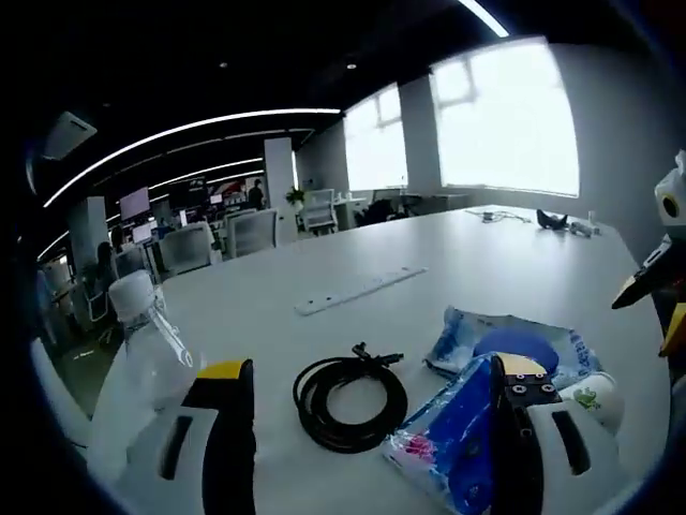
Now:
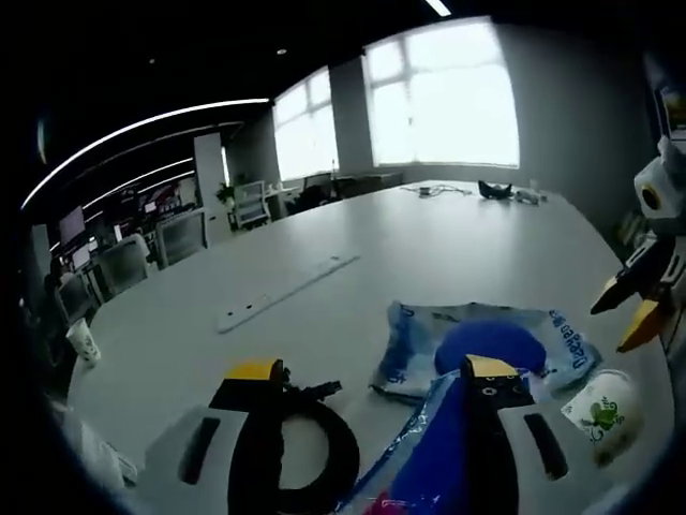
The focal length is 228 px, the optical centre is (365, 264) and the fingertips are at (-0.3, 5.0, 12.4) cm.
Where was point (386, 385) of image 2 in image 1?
[435, 362]
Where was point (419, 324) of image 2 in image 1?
[466, 325]
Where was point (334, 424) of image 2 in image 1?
[393, 383]
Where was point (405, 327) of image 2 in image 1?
[456, 325]
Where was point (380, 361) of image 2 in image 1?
[434, 344]
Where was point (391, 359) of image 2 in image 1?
[442, 344]
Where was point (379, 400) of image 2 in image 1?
[429, 372]
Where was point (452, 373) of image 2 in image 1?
[482, 356]
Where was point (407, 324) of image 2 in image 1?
[458, 323]
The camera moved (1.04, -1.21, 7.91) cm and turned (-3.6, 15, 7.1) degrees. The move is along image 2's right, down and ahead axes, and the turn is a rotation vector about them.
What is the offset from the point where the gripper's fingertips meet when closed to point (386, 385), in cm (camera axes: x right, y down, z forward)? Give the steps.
In image 1: (435, 362)
Lens distortion: small
Without the rotation = (435, 362) rotated by (3.6, -15, -7.1) degrees = (382, 336)
Shift in y = 336 - 385 = -49 px
Pixels from centre = 336 - 264 = 72 px
Depth = (focal length * move down - pixels from centre * move ahead) / shift = (228 * (-1.21) - 72 * 7.91) / (-49) = (-275.88 - 569.52) / (-49) = -845.4 / (-49) = 17.3 cm
Right of the camera ~ 1.8 cm
Down from the camera ~ 10.2 cm
From the fingertips = (right, down, depth) - fingertips = (1.8, 10.2, 17.3) - (-0.3, 5.0, 12.4) = (2.1, 5.2, 4.9) cm
Between the fingers? no
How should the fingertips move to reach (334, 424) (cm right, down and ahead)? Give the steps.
In image 1: (393, 383)
Lens distortion: too large to triangulate
Depth ~ 13.6 cm
Right of the camera ~ -2.2 cm
Down from the camera ~ 11.7 cm
From the fingertips = (right, down, depth) - fingertips = (-2.2, 11.7, 13.6) - (-0.3, 5.0, 12.4) = (-1.9, 6.7, 1.2) cm
Between the fingers? no
